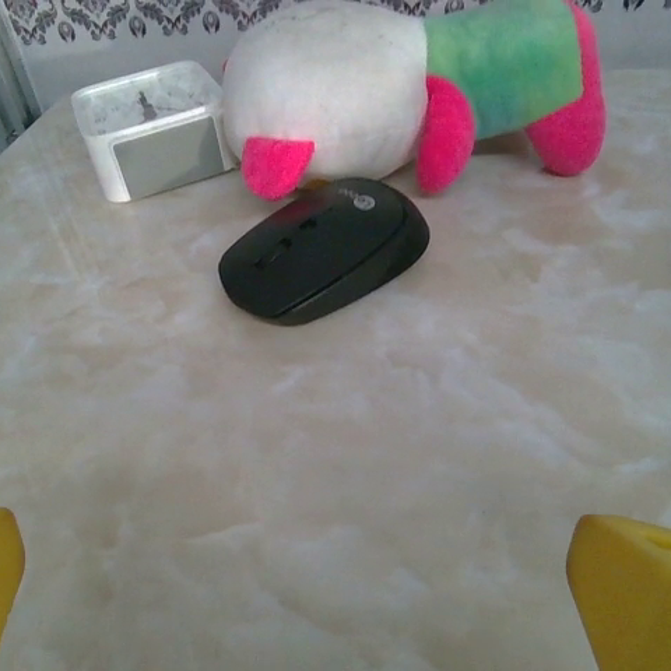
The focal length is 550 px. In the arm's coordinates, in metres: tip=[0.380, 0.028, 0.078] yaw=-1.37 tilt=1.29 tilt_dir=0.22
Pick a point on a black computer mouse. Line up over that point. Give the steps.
Black computer mouse: at (326, 250)
Spot straight below the gripper: (305, 668)
Gap right in the picture ~ 0.012 m
Gap up in the picture ~ 0.144 m
Picture right, in the arm's axes = (cos(yaw), sin(yaw)) = (cos(-1.37), sin(-1.37)) = (0.199, -0.980)
Picture up, in the arm's axes = (-sin(yaw), cos(yaw)) = (0.980, 0.199)
Move = gap right * picture right + gap up * picture up = 0.012 * (0.199, -0.980) + 0.144 * (0.980, 0.199) = (0.144, 0.017) m
Goal = tip + move = (0.380, 0.028) + (0.144, 0.017) = (0.524, 0.045) m
Distance to move = sqrt(0.144**2 + 0.017**2) = 0.145 m
Lined up already (within 0.02 m)? 0.145 >= 0.02, so no
